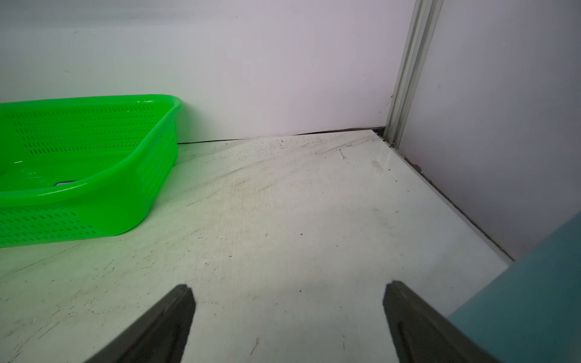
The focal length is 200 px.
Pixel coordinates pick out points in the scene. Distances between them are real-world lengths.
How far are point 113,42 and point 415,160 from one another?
0.601 metres

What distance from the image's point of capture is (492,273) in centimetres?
21.4

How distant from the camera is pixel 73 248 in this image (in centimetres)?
24.3

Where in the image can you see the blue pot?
(534, 298)

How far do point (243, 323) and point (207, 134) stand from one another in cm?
36.2

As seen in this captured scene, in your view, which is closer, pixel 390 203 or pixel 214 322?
pixel 214 322

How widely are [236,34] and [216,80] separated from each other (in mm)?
84

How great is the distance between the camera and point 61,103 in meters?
0.366

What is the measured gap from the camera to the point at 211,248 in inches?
9.52

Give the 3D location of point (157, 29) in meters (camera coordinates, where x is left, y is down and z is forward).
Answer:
(0.216, -0.232, 0.338)

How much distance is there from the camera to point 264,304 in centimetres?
19.4

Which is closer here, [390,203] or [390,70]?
[390,203]

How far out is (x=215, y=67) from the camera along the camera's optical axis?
1.245ft

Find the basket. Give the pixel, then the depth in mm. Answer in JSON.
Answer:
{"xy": [94, 220], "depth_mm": 234}

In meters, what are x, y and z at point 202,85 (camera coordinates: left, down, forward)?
(0.163, -0.168, 0.393)

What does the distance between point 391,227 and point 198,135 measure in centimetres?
40.0

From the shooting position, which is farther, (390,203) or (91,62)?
(91,62)

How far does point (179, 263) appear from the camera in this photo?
0.746ft

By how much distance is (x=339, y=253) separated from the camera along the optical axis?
23.5 cm
